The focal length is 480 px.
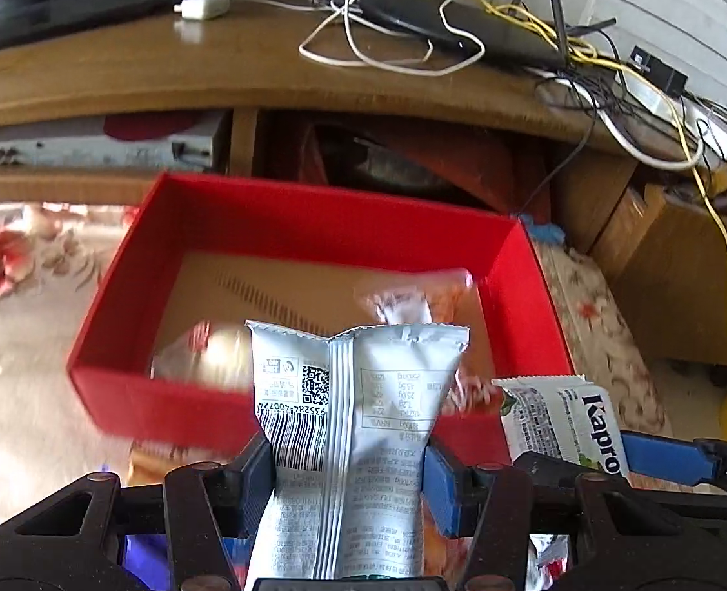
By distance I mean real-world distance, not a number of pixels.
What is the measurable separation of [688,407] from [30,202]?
99.7 centimetres

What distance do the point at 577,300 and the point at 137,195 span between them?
39.4cm

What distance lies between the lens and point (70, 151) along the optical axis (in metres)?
0.372

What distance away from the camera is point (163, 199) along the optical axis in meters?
0.330

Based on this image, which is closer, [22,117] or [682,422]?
[22,117]

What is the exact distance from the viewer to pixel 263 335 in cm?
14.4

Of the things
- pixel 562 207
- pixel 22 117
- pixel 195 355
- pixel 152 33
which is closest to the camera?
pixel 195 355

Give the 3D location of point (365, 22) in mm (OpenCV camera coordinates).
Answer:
(4, -285, 447)

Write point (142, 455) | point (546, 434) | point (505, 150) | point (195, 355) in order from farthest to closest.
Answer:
point (505, 150), point (142, 455), point (195, 355), point (546, 434)

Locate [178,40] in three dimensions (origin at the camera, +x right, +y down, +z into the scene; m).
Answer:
(-0.173, -0.248, 0.391)

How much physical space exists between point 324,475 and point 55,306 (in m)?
0.289

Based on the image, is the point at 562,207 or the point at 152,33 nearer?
the point at 152,33

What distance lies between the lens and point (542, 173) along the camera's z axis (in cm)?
60.2

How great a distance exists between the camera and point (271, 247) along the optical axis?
0.380 m

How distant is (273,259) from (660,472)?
0.311 metres

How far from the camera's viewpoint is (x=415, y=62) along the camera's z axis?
0.421m

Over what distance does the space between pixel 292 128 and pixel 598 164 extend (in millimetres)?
364

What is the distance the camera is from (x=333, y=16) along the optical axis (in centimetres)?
48.2

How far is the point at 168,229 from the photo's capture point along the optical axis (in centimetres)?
34.1

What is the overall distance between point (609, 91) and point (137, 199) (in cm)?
49.3

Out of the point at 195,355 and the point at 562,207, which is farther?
the point at 562,207

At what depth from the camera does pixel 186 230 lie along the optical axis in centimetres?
36.5

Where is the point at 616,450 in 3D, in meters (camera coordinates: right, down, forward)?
(0.115, 0.068, 0.189)
